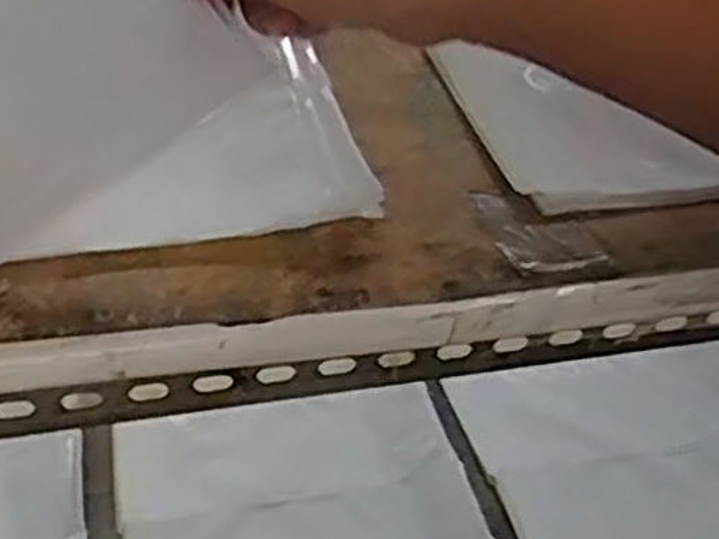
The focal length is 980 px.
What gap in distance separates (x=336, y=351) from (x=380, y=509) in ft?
1.236

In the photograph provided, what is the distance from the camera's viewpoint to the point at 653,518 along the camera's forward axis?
73.9 cm

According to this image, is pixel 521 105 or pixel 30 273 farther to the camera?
pixel 521 105

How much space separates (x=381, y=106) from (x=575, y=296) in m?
0.170

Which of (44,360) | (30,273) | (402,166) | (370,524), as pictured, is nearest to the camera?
(44,360)

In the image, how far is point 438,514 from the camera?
2.350ft

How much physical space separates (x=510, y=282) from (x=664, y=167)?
11.9 cm

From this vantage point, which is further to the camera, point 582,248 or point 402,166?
point 402,166

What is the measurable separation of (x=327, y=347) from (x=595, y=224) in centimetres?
13.7

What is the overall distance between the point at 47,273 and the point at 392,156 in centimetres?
17.6

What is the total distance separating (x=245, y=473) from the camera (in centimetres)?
73.8

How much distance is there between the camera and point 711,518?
0.742 m

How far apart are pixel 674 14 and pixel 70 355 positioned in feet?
0.808

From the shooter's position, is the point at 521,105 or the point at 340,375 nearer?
the point at 340,375

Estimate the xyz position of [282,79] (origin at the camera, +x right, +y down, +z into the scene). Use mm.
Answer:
(-38, -93, 490)

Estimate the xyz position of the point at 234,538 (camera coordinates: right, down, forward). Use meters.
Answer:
(-0.091, 0.195, 0.707)

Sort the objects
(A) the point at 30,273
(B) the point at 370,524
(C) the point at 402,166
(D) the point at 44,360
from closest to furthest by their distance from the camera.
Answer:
(D) the point at 44,360 < (A) the point at 30,273 < (C) the point at 402,166 < (B) the point at 370,524

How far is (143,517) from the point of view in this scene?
2.323ft

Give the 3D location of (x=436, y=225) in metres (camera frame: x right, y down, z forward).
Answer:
(0.034, -0.019, 0.429)

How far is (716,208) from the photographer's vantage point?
1.474ft

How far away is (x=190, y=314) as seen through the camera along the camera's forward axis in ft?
1.207

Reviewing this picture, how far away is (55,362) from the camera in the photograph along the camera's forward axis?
13.90 inches

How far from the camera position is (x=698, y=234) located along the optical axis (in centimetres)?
44.0
